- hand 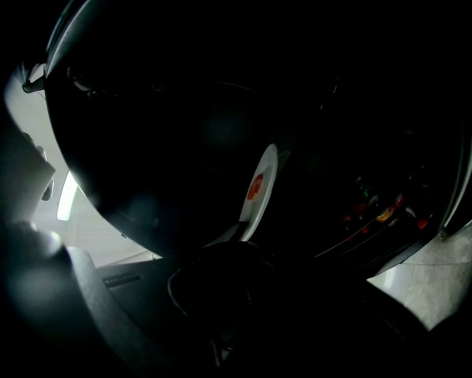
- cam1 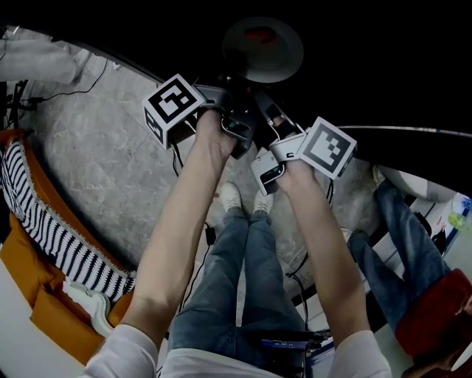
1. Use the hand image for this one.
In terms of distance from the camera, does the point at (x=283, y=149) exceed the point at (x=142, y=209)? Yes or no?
Yes
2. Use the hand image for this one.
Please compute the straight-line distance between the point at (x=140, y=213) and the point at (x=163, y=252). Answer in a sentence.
The actual distance between the point at (x=140, y=213) and the point at (x=163, y=252) is close to 109 millimeters.
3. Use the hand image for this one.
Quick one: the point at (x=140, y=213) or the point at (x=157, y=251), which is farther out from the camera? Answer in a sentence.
Of the point at (x=157, y=251) and the point at (x=140, y=213), the one farther from the camera is the point at (x=140, y=213).
